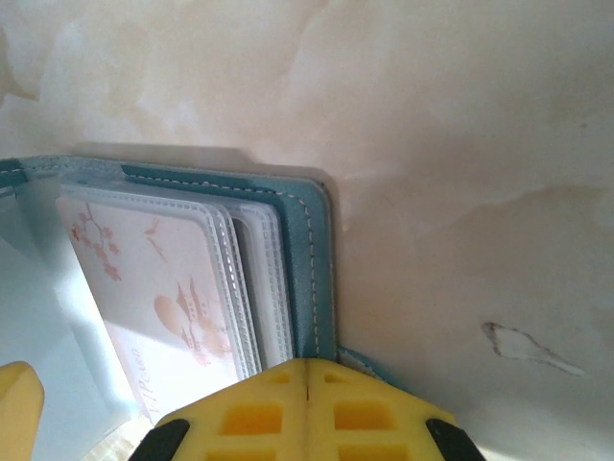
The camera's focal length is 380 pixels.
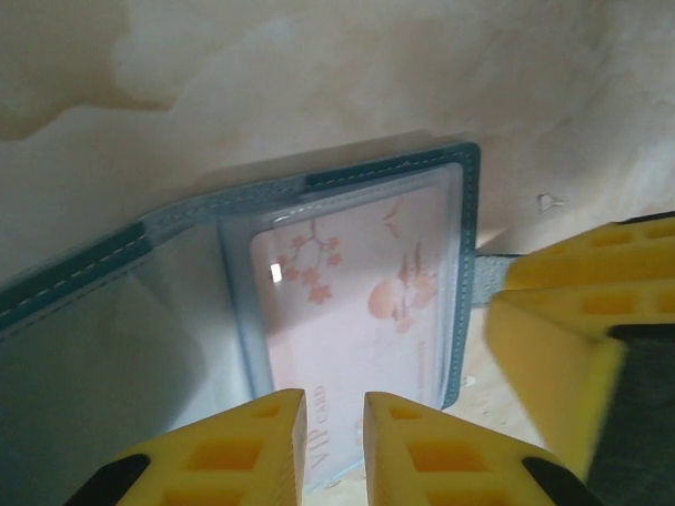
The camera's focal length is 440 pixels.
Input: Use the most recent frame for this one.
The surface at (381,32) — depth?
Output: The depth is 10.6 cm.
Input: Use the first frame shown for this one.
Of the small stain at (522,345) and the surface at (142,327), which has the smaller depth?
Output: The small stain at (522,345) is closer.
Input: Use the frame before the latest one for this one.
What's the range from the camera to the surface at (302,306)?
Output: I'd say 8.3 cm.
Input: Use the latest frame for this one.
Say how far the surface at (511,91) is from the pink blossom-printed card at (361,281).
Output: Roughly 7.6 cm in a straight line.
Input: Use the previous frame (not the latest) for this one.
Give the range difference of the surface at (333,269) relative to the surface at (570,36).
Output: Roughly 3.5 cm farther from the camera.
